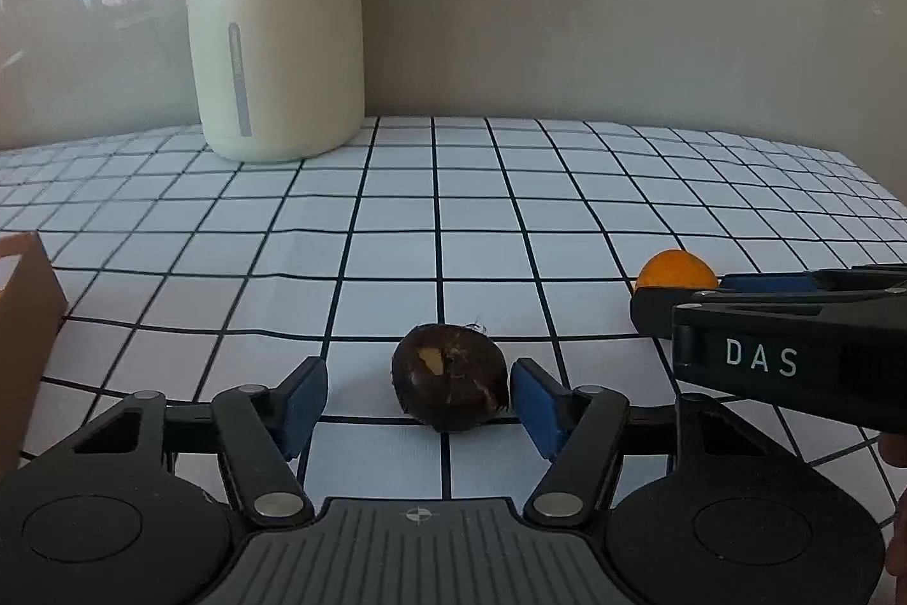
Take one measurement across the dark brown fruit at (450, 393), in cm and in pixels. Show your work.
Physical size ≈ 3.6 cm
Endpoints: (447, 324), (452, 432)
Apparent size = √((452 - 447)² + (432 - 324)²) = 108 px
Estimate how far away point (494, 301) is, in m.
0.21
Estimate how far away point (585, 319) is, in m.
0.20
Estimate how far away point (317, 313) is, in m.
0.20
